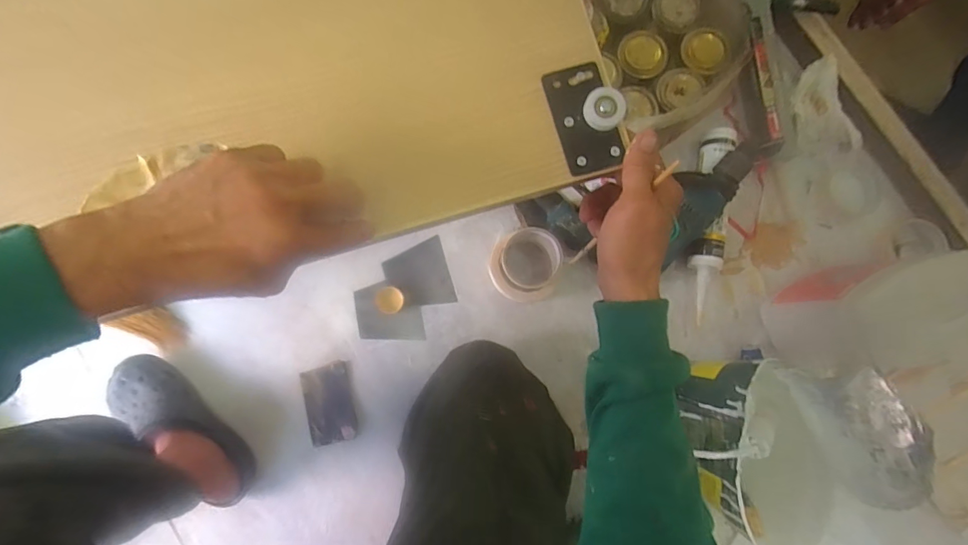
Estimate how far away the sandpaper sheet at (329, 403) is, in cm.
65.6
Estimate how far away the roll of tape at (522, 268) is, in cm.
65.3
